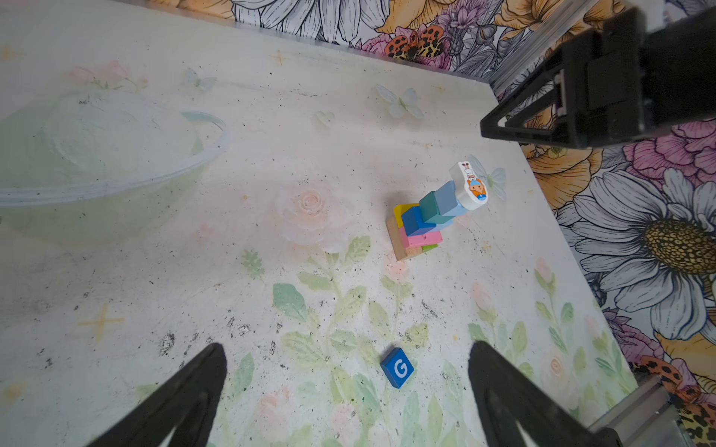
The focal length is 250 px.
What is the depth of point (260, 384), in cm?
26.2
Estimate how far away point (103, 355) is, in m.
0.229
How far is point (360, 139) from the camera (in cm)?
44.5
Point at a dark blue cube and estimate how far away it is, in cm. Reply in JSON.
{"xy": [396, 365], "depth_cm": 30.5}
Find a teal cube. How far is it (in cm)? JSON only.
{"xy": [429, 203], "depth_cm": 31.6}
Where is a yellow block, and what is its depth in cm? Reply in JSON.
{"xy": [401, 208], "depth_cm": 36.3}
